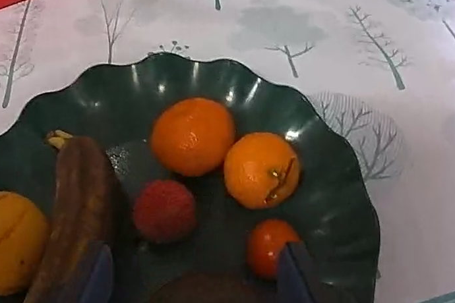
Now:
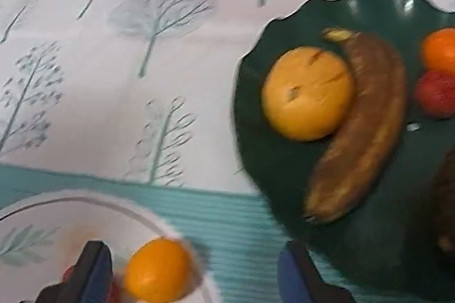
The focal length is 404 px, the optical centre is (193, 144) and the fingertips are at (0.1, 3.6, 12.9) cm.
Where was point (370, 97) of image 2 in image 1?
[55, 242]
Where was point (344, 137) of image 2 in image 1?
[29, 297]
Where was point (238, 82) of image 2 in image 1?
out of view
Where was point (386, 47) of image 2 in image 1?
[87, 161]
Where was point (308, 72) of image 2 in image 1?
out of view
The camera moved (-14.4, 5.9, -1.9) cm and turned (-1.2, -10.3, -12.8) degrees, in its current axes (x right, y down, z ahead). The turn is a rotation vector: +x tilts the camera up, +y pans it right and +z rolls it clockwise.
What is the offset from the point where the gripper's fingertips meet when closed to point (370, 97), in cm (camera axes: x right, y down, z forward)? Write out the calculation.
In image 1: (55, 242)
Lens distortion: too large to triangulate
Estimated depth: about 21.6 cm
Right of the camera: about 10.2 cm
Down from the camera: about -2.8 cm
From the fingertips = (right, down, depth) - fingertips = (10.2, -2.8, 21.6) - (0.1, 3.6, 12.9) = (10.1, -6.4, 8.7) cm
Would the fingertips close on that exact spot? no
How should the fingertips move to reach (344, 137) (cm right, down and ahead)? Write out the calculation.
In image 1: (29, 297)
Lens distortion: too large to triangulate
Estimated depth: about 20.8 cm
Right of the camera: about 8.2 cm
Down from the camera: about -0.4 cm
From the fingertips = (right, down, depth) - fingertips = (8.2, -0.4, 20.8) - (0.1, 3.6, 12.9) = (8.1, -4.0, 7.9) cm
Would the fingertips close on that exact spot? no
